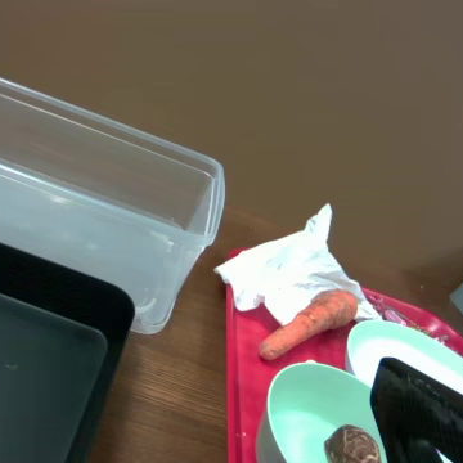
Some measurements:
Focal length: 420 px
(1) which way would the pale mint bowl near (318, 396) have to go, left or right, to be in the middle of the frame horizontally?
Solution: Left.
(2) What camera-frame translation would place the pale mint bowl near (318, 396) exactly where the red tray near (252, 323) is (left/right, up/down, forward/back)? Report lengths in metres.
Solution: 0.037 m left, 0.041 m up and 0.077 m forward.
